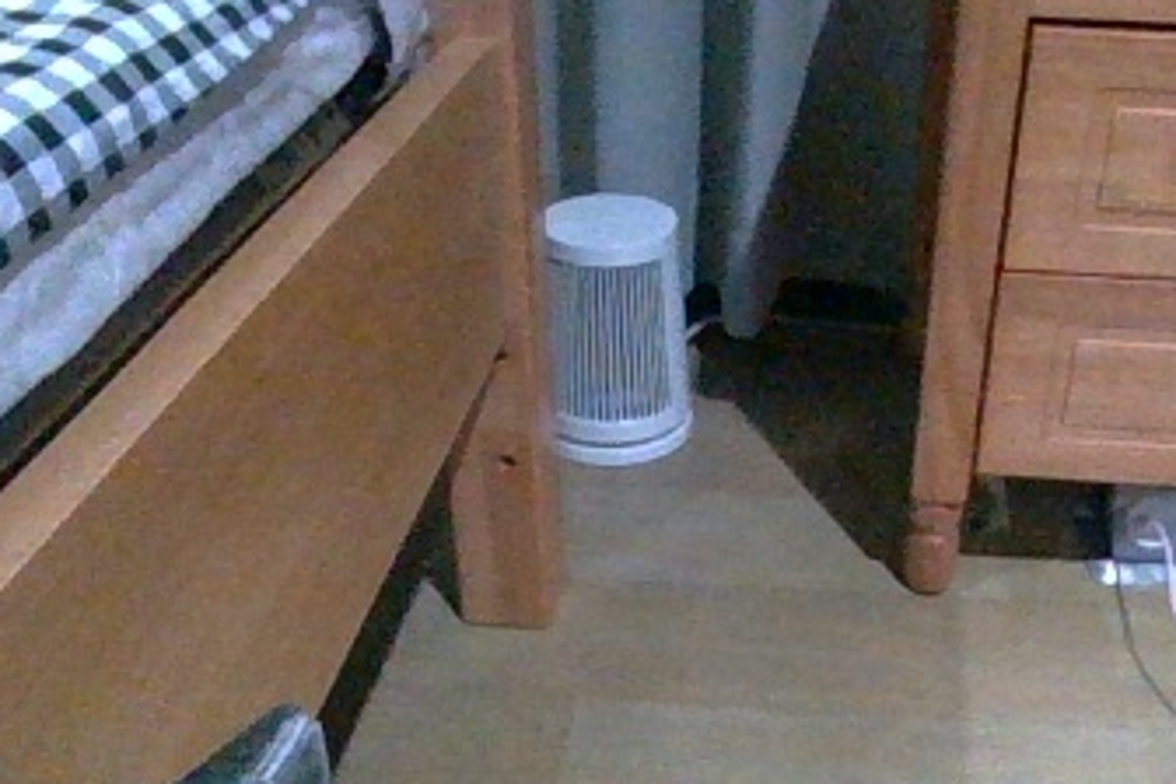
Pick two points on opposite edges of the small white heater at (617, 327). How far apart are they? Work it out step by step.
Real size ~ 19.5 cm
Edge pixels: (609, 193), (625, 462)
Apparent size = sqrt((625 - 609)**2 + (462 - 193)**2) = 269 px
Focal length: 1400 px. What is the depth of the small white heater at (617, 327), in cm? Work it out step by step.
Depth = focal length * real size / apparent size = 1400 * 19.5 / 269 = 101.5 cm
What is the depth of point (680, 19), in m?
1.08
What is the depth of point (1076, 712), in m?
0.88
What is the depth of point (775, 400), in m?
1.20
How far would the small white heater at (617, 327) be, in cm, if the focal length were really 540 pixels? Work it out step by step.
Depth = focal length * real size / apparent size = 540 * 19.5 / 269 = 39.1 cm
